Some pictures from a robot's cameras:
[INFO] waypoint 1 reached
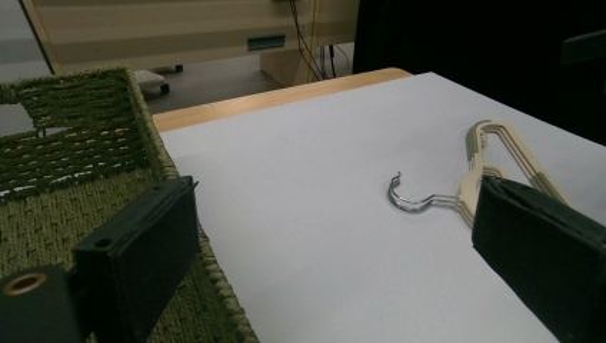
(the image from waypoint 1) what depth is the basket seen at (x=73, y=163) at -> 32.5 centimetres.
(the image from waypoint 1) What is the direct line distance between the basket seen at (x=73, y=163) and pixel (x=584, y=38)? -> 52.8 centimetres.
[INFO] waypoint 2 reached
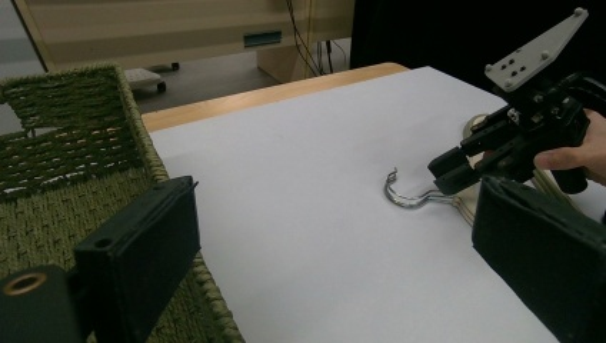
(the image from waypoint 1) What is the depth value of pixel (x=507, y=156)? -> 45.2 centimetres.
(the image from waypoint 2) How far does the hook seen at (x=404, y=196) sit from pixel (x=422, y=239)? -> 6.2 centimetres.
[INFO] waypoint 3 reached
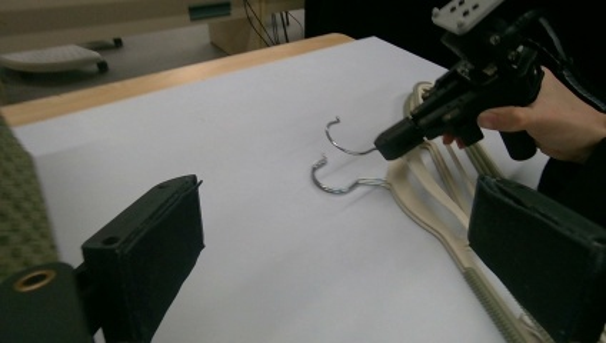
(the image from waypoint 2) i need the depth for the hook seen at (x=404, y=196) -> 35.7 centimetres.
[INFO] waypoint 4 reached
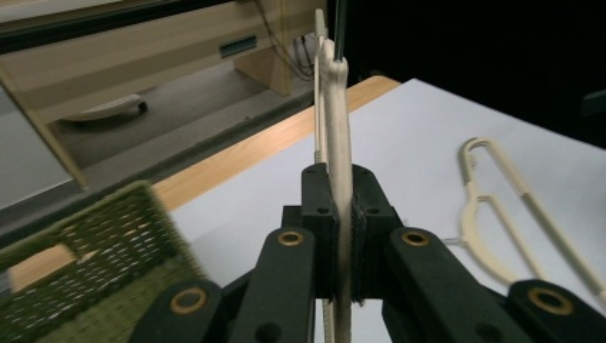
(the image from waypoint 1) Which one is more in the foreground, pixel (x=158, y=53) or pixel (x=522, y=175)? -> Pixel (x=522, y=175).
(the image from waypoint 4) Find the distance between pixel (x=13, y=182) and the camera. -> 115.8 centimetres.
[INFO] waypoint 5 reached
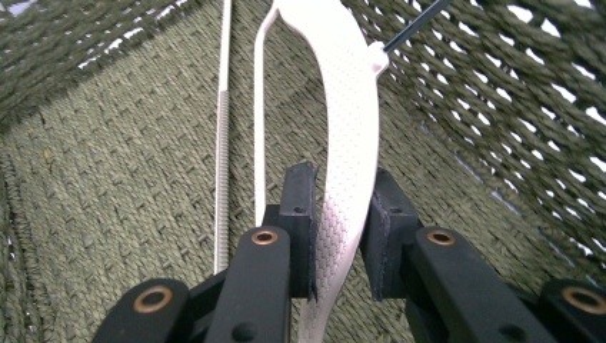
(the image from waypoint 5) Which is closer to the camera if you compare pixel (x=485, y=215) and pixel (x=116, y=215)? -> Pixel (x=485, y=215).
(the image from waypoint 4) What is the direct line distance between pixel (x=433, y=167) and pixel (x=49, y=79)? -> 131.5 centimetres.
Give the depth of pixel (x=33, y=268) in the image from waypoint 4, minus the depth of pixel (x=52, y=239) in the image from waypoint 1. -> 12.0 centimetres.
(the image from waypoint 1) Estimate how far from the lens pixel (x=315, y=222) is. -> 32.2 centimetres.
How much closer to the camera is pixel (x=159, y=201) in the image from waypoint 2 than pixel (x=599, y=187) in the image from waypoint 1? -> 32.7 centimetres.
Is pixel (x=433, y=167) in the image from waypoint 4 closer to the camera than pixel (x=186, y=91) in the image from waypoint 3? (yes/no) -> No.
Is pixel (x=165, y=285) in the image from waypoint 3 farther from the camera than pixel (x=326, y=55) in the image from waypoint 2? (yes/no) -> No.
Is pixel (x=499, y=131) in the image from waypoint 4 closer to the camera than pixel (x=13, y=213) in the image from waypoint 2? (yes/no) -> No.
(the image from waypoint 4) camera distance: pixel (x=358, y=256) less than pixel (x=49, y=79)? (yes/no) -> Yes.
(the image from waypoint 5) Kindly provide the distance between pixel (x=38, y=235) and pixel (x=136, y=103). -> 11.0 centimetres.
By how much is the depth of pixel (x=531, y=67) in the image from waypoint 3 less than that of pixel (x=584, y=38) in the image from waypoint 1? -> 6.1 centimetres.
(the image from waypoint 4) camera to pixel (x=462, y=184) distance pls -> 47.3 centimetres.
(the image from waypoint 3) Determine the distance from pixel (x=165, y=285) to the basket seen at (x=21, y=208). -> 19.9 centimetres.
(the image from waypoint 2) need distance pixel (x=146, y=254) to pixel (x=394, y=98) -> 54.9 centimetres.
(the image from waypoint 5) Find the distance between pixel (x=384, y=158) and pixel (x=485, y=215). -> 6.2 centimetres.
